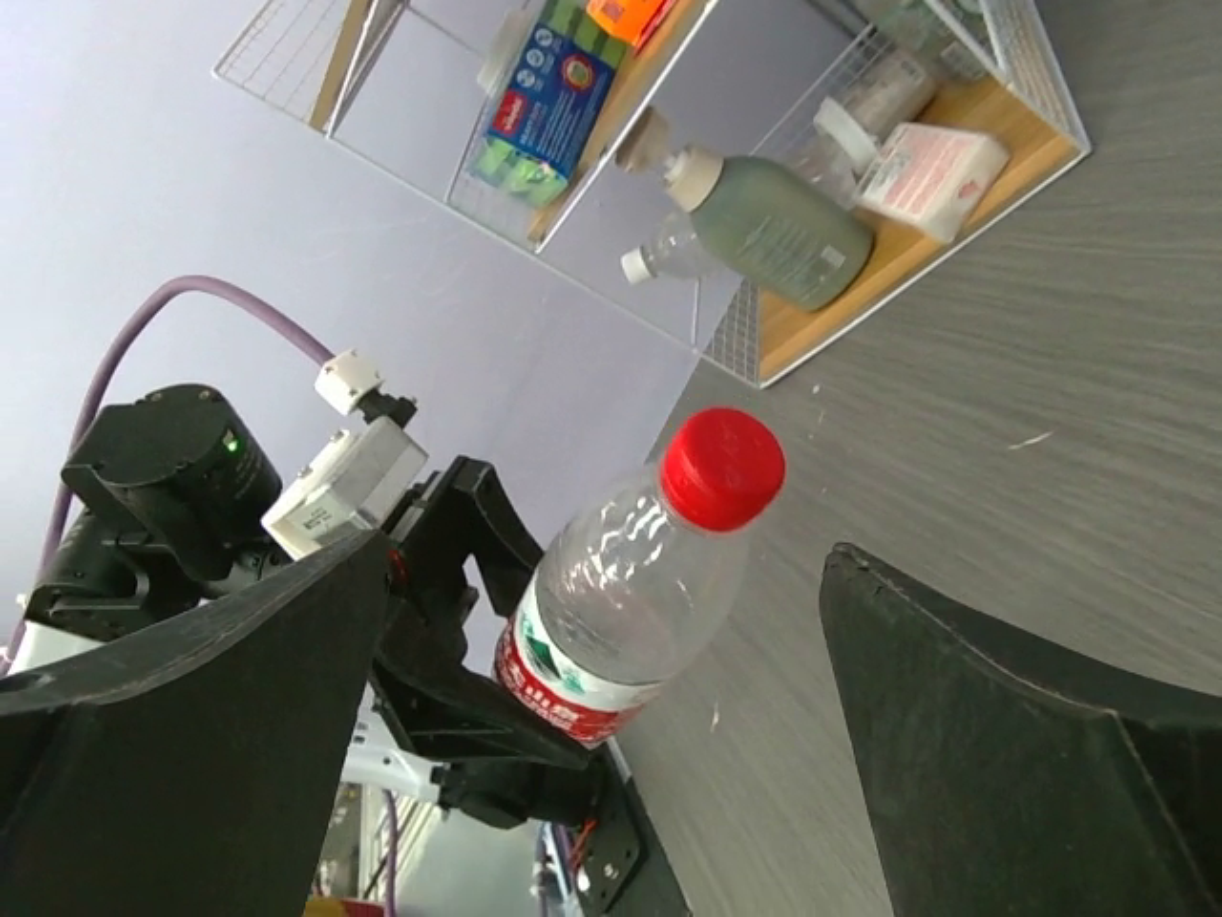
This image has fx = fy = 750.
distance camera to the bottle at (631, 593) (millimeters) ... 234
breadth of the red cap (millimeters) ... 32
line length the red cap at (722, 463) to the bottle at (631, 593) (millimeters) ... 63
